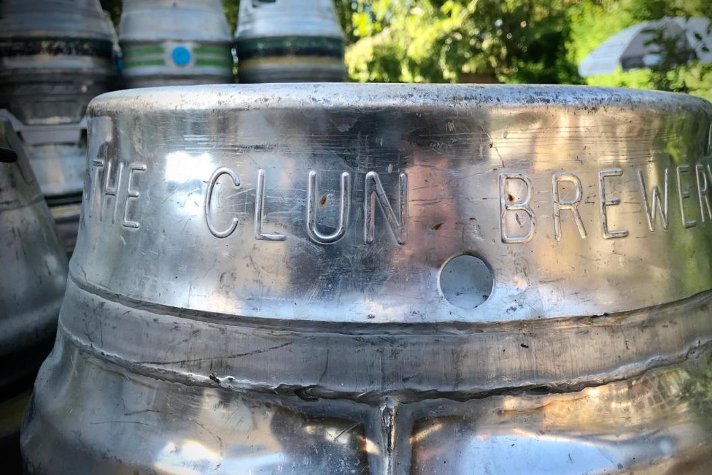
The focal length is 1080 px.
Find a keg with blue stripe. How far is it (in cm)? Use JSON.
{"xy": [174, 35], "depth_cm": 379.0}
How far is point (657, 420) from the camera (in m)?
1.459
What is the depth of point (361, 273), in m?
1.410
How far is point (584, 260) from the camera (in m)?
1.443
